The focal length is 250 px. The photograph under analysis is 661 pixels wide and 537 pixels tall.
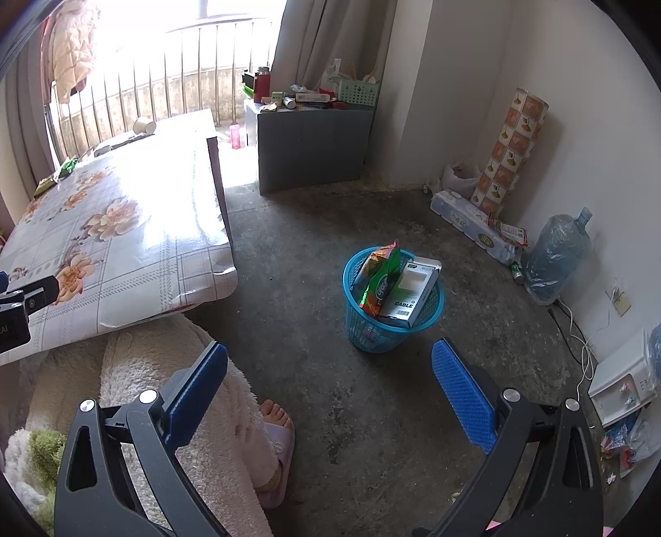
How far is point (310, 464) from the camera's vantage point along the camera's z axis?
0.480 meters

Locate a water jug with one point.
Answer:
(558,256)

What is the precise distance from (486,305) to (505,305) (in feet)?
0.373

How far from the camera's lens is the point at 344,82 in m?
0.935

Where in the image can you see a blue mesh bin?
(375, 337)

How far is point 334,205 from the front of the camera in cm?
115.0

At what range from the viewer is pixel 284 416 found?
20.90 inches

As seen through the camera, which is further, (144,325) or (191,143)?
(191,143)

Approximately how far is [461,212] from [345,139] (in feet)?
2.178

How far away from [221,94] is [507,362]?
2628 mm

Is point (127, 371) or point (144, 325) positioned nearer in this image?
point (127, 371)

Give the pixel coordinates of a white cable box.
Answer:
(411, 293)

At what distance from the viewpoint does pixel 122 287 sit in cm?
19.6

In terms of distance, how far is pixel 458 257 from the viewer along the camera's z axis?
3.323 ft

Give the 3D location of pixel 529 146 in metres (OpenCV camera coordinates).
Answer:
(0.943, -0.595, 0.794)

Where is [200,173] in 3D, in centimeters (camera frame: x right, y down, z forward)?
(-20.3, -15.9, 34.8)

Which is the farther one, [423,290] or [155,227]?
[423,290]

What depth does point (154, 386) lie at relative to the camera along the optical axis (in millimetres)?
169

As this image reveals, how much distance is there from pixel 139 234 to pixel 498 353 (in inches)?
39.47

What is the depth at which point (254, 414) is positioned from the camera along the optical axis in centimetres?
27.4

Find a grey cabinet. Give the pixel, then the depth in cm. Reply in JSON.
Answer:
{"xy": [314, 144], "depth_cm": 105.2}
